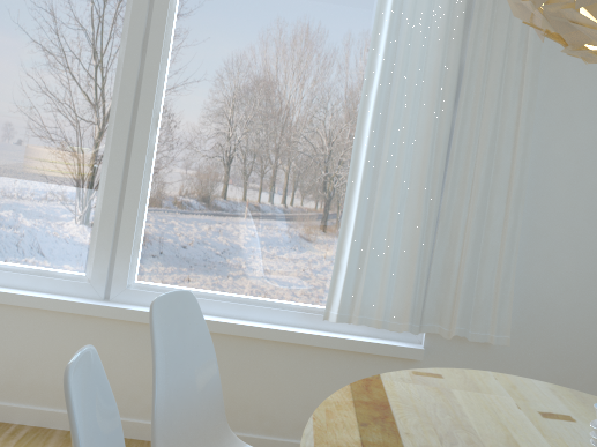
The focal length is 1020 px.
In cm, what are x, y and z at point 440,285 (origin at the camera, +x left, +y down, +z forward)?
(-60, 26, 430)

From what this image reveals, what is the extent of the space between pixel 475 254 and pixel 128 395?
157cm

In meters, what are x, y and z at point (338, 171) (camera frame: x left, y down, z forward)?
(-0.18, -0.23, 4.43)

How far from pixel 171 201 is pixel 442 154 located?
1.18 metres

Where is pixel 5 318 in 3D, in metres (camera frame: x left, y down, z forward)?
(1.22, 0.39, 4.40)

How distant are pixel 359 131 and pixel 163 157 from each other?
0.85 meters

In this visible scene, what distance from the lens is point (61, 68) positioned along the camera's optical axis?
4397 mm

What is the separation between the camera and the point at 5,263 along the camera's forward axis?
4.46m

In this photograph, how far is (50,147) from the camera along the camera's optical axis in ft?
14.5

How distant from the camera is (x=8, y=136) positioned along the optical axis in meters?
4.42

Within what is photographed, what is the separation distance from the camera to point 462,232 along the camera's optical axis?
168 inches

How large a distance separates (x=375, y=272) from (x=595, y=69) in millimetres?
1287

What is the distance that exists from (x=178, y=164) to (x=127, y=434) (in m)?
1.15

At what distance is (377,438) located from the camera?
90.4 inches

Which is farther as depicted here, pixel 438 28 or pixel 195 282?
pixel 195 282

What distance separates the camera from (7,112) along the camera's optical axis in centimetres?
442

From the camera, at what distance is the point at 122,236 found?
443 centimetres

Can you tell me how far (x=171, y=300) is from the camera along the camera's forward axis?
9.10 feet

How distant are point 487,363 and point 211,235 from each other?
1.31m
